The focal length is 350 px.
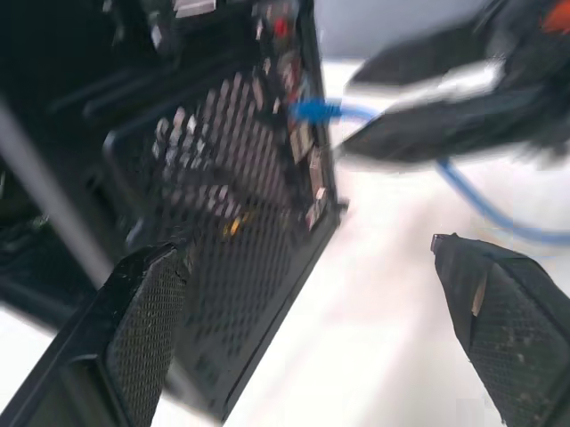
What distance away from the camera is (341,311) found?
239 millimetres

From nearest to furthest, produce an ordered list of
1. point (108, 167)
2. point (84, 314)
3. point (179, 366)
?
point (84, 314)
point (108, 167)
point (179, 366)

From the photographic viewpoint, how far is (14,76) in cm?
8.7

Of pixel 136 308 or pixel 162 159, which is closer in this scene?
pixel 136 308

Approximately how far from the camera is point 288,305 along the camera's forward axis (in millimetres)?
244

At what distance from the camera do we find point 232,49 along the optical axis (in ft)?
0.521

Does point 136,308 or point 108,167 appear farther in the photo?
point 108,167

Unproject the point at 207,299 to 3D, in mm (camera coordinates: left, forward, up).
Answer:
(37, 167, -40)

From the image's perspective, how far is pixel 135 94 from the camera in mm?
117

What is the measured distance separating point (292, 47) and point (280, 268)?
0.444 ft

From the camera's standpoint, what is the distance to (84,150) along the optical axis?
10.4cm

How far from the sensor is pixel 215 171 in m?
0.161

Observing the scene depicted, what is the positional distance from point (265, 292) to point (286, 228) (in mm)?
43

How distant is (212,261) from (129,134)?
0.072 m

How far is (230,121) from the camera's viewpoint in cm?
16.5

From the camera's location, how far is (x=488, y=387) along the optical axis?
74 mm

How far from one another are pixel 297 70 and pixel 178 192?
0.119 meters

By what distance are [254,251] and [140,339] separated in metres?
0.133

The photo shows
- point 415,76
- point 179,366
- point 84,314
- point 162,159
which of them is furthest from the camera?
point 415,76

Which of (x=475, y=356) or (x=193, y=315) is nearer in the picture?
(x=475, y=356)

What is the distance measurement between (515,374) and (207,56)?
146mm

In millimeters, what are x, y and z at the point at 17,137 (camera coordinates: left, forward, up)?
(70, 90, 20)

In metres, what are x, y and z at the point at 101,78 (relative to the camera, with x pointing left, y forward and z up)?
(0.056, 0.105, 0.042)
